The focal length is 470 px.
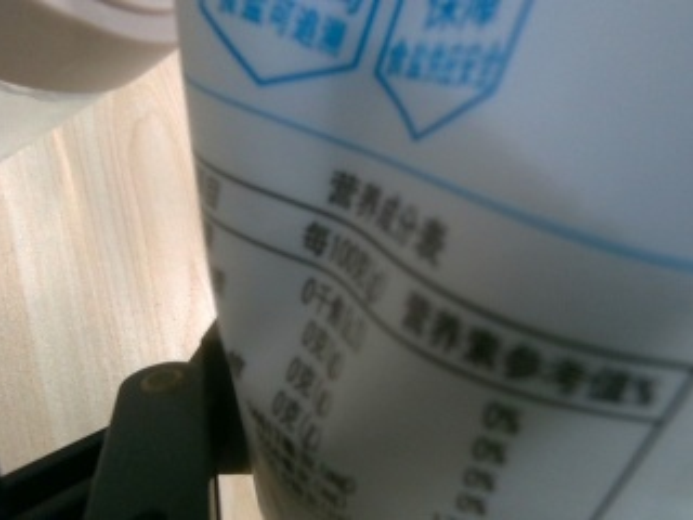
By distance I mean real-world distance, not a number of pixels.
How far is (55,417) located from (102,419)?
14mm

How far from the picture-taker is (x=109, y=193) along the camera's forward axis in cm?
17.2

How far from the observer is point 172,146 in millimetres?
212

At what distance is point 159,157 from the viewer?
0.202 metres

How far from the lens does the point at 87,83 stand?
0.069m

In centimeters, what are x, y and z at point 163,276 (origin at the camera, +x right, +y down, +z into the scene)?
(-6.9, 0.6, 18.2)

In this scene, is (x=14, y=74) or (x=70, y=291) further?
(x=70, y=291)

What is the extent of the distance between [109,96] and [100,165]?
3.4 centimetres

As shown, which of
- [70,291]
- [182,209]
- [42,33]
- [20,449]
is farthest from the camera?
[182,209]

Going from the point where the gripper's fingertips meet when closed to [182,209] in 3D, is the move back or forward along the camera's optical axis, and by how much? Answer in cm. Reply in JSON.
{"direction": "forward", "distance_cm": 9.2}

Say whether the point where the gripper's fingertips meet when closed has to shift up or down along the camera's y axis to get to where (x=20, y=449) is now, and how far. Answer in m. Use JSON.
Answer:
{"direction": "down", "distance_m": 0.040}

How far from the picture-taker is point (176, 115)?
223mm

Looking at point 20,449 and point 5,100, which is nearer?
point 5,100

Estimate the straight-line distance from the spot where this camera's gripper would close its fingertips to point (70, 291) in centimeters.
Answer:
10.4

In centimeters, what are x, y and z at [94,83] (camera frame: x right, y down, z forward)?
(-3.7, -2.6, 7.0)

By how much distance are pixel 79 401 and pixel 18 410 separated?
0.017 metres

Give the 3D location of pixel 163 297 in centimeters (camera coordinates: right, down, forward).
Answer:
(-6.8, 1.4, 17.8)

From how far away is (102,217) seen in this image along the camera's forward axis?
0.166m

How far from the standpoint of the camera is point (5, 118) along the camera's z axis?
0.074 m

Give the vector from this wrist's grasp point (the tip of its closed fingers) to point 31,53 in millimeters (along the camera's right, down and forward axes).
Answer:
(-53, -32, -53)

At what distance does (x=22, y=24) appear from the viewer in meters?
0.055

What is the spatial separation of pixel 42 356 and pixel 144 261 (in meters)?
0.051

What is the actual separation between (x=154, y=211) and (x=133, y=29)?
0.136 meters

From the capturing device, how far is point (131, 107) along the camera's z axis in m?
0.198

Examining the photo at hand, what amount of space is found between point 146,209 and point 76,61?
0.130 meters

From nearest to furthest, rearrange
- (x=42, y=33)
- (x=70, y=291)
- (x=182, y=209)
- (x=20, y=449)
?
(x=42, y=33)
(x=20, y=449)
(x=70, y=291)
(x=182, y=209)
